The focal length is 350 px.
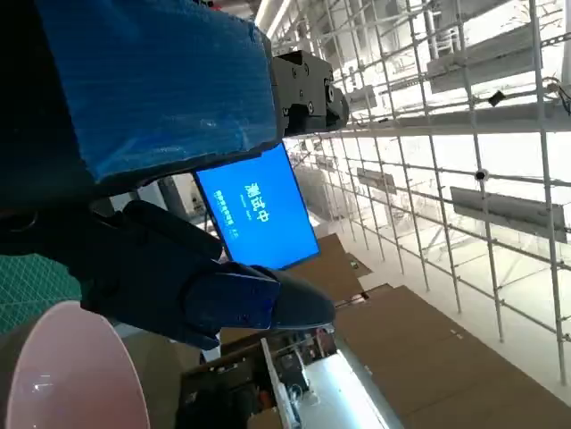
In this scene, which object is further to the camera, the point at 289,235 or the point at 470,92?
the point at 470,92

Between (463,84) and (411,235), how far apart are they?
2178 millimetres

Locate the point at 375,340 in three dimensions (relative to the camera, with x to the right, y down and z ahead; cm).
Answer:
(80.5, 109.2, 309.4)

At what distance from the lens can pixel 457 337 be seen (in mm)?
2912

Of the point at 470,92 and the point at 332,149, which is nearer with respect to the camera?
the point at 470,92

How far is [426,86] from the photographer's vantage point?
361.0 cm

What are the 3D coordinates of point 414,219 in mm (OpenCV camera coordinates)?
(1694, 34, 4553)

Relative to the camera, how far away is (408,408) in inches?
96.27

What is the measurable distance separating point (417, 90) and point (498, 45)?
1096 mm

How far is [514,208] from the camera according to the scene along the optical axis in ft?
10.222

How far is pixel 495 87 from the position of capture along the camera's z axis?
2864mm

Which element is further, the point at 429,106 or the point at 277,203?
the point at 429,106

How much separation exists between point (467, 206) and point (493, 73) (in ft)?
4.544

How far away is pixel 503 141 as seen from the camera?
3.018 m

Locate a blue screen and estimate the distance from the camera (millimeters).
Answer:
[259,214], 1253 millimeters

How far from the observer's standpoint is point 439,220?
4.196 meters

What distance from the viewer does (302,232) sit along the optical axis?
1278 millimetres

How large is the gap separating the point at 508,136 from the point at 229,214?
9.203 feet
